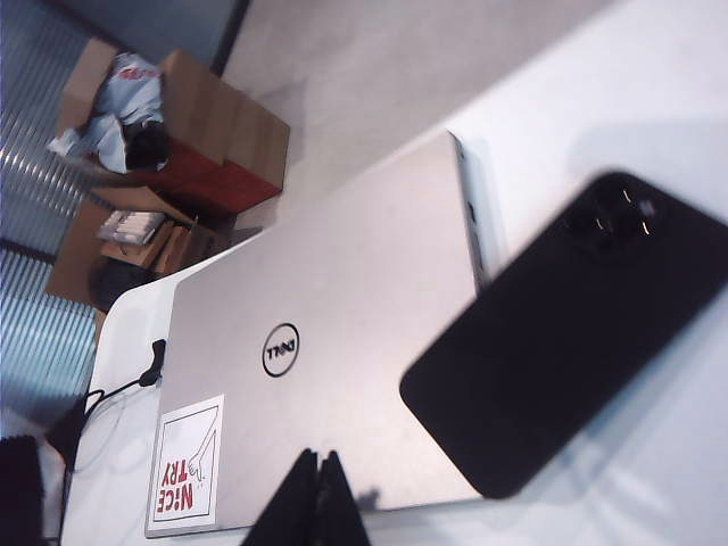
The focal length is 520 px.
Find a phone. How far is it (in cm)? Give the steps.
Location: (630, 261)
Opposite edges: (443, 449), (686, 205)
Size in the image = sqrt((686 - 443)^2 + (449 - 205)^2) = 344 px
True size: about 16.0 cm
Depth = focal length * true size / size in the image = 520 * 16.0 / 344 = 24.2 cm
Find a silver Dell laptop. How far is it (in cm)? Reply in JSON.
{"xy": [297, 332], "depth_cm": 37.2}
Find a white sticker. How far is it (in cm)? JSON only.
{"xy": [183, 497], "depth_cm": 39.6}
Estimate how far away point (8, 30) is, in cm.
191.5
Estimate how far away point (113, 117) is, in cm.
142.3
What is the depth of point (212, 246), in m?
1.840
